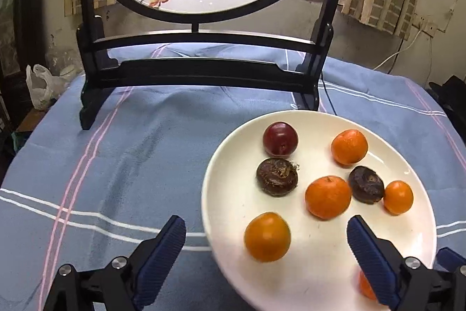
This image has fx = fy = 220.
**Question:** Give me the width of the red plum @ 280,139, please. [mm] Tell me briefly.
**Answer:** roughly 39 mm

**Question:** What's the camera's distance to the red plum @ 280,139 (mm)? Tell me briefly.
**Answer:** Depth: 226 mm.

**Question:** quick check: the black-framed round painted screen @ 198,69 or the white plate @ 304,280 closer to cam? Tell me briefly.
**Answer:** Should be the white plate.

**Question:** From the camera, how far is the orange @ 267,236 (mm)? Tell me briefly.
**Answer:** 153 mm, roughly.

